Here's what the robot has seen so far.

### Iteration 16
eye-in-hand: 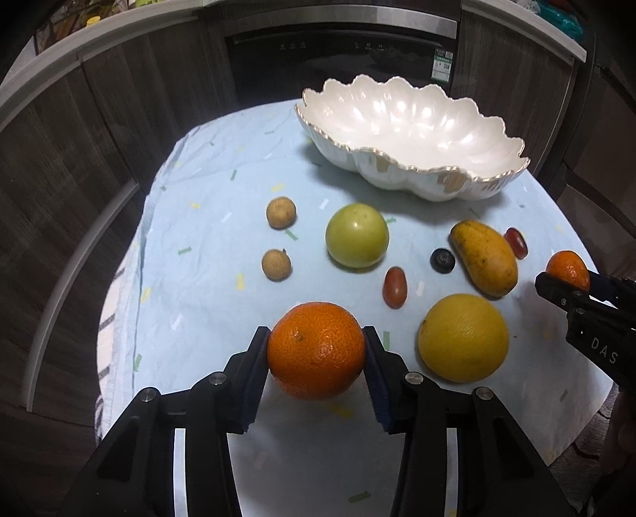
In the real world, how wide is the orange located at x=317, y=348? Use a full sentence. The orange located at x=317, y=348 measures 4 cm across.

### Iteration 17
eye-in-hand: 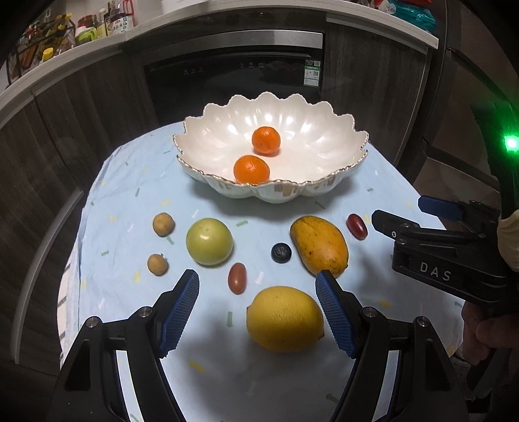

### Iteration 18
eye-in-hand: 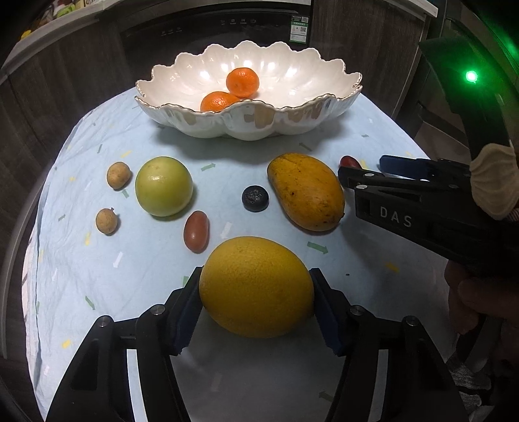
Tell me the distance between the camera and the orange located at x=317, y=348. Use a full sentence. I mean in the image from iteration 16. Measured from the camera, the orange located at x=317, y=348 is 9 cm away.
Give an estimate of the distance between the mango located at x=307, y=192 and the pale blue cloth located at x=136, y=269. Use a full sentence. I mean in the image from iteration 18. The mango located at x=307, y=192 and the pale blue cloth located at x=136, y=269 sit about 14 cm from each other.
